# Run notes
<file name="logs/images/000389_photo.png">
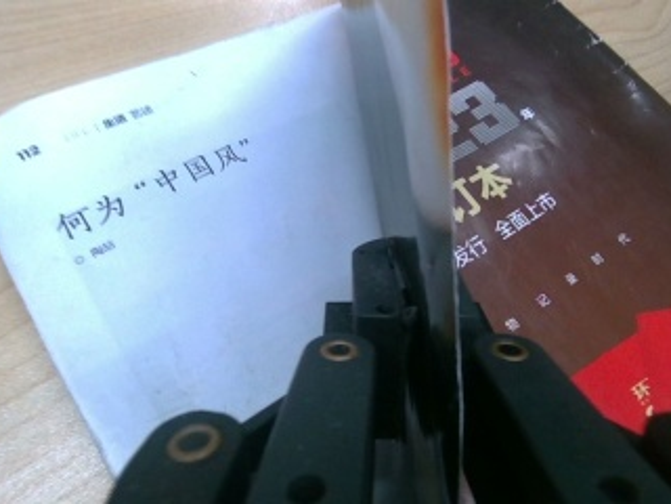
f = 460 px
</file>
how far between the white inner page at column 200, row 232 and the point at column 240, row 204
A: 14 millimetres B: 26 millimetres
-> A
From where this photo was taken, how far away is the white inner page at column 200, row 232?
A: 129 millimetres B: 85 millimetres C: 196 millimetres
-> A
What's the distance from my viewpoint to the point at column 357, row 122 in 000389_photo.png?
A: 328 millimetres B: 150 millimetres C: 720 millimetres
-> B
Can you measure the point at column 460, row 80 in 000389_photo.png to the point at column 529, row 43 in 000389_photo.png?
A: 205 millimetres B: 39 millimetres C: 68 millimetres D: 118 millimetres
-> B
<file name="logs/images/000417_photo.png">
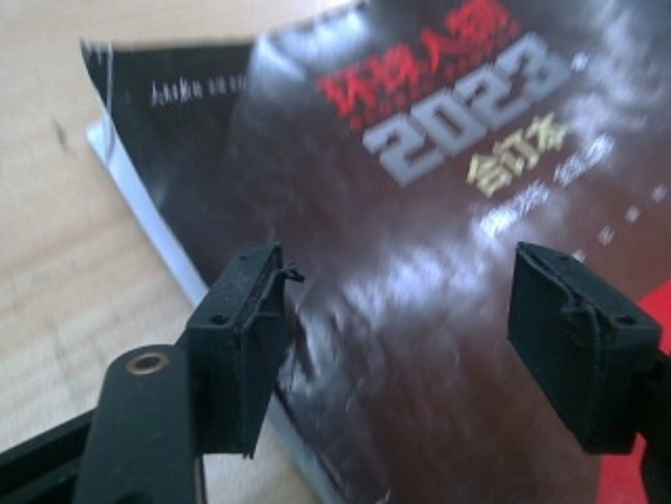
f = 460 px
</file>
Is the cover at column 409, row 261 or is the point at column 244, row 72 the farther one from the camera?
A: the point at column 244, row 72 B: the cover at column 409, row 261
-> A
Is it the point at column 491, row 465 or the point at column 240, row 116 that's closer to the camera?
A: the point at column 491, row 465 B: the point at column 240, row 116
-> A
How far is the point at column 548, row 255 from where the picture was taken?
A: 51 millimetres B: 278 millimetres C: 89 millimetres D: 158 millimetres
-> C
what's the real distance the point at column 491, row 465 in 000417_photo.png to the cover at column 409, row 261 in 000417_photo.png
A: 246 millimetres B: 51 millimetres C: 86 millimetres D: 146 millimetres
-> B
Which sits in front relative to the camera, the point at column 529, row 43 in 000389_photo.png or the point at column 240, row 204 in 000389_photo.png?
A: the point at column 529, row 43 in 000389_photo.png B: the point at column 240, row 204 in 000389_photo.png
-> B
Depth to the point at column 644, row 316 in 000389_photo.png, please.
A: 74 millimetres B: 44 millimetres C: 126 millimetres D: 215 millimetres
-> C
